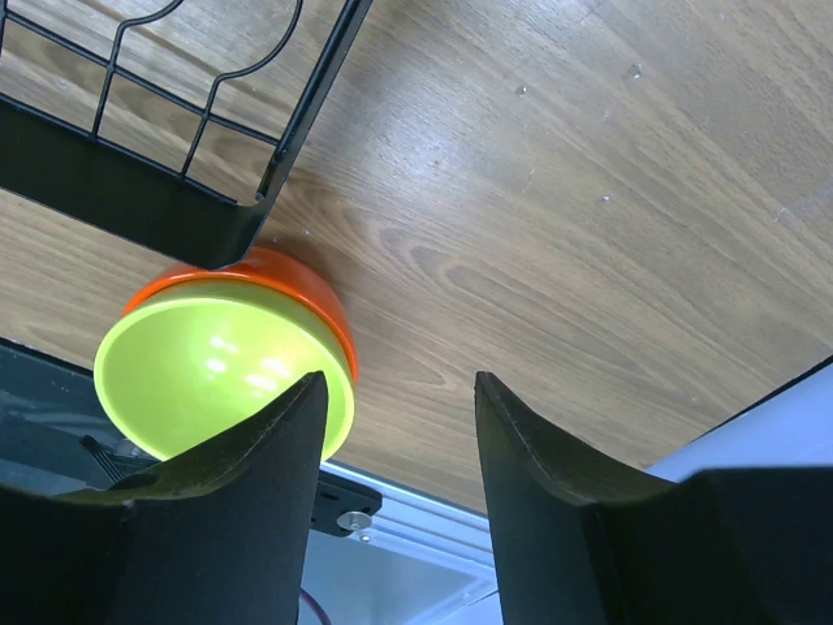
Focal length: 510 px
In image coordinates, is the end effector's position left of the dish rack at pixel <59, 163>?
no

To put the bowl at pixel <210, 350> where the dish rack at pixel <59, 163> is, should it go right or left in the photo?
left

